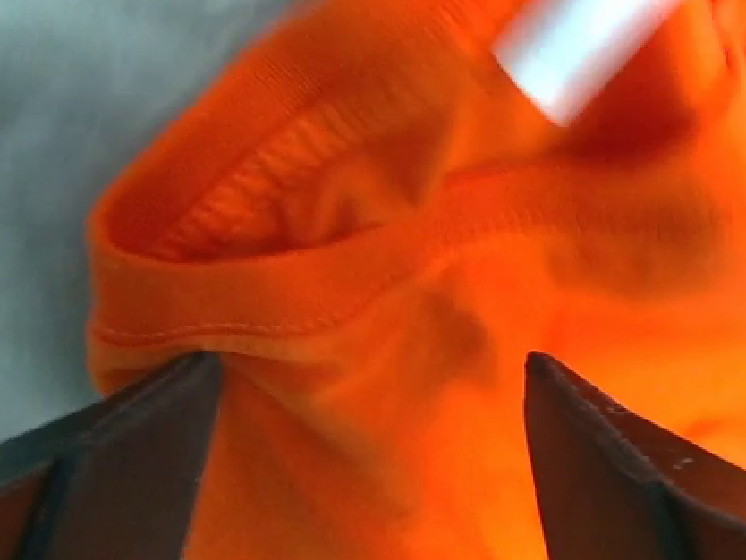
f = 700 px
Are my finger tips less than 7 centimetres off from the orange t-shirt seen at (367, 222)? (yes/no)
yes
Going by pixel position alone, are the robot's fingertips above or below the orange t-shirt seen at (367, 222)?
below
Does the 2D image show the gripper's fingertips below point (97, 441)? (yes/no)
no
